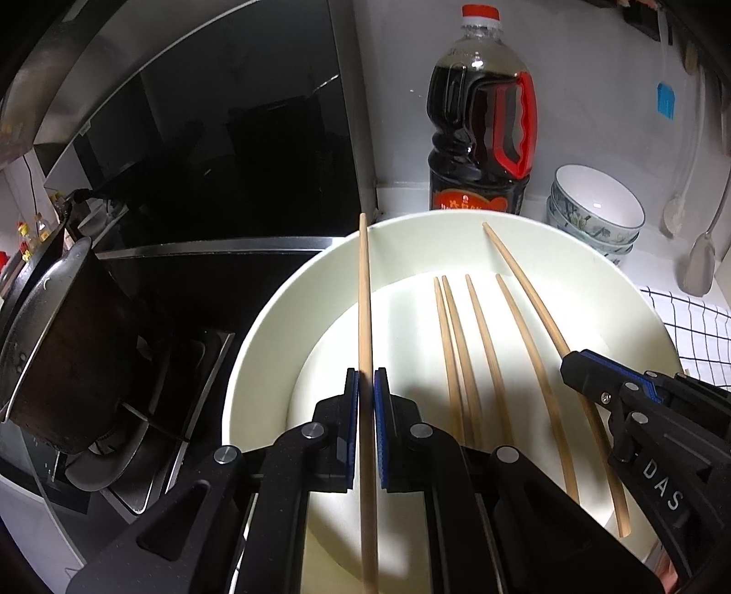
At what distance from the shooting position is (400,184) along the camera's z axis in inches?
13.16

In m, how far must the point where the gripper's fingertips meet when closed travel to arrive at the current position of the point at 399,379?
0.062

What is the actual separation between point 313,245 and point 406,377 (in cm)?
20.6

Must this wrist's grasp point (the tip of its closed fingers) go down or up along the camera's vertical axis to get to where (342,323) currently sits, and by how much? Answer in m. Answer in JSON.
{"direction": "up", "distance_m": 0.021}

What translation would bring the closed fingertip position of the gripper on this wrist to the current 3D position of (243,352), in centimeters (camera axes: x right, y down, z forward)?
(-6.7, -0.9, 1.2)

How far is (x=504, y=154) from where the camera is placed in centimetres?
19.2

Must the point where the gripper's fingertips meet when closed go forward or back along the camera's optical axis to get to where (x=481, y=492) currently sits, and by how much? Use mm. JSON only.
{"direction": "back", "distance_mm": 71}

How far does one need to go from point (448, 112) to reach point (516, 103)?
5.8 centimetres

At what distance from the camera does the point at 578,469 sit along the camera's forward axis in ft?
0.396

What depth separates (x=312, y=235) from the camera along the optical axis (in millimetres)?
326

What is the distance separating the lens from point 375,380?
0.108 meters

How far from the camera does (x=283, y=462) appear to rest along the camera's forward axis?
2.45 inches

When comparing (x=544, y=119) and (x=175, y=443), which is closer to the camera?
(x=175, y=443)

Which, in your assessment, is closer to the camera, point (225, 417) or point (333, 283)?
point (225, 417)

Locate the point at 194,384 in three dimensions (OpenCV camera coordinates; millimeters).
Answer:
(-159, 74, 219)

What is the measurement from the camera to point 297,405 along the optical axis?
0.179m

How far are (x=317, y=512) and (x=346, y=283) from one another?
0.161m

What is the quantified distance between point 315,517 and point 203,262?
0.356 meters

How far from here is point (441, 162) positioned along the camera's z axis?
0.719ft

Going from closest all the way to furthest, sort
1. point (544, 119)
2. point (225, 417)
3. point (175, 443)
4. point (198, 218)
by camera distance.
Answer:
point (225, 417) → point (175, 443) → point (544, 119) → point (198, 218)

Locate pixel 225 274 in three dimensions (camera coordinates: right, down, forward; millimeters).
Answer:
(-179, -40, 325)

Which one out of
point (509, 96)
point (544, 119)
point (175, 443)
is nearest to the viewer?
point (509, 96)

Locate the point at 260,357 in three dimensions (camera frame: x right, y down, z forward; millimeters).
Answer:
(-62, 30, 155)

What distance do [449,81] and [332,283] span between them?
0.608 feet

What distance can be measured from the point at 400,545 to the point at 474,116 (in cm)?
29.4

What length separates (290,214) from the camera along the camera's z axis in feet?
1.010

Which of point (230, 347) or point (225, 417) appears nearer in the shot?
point (225, 417)
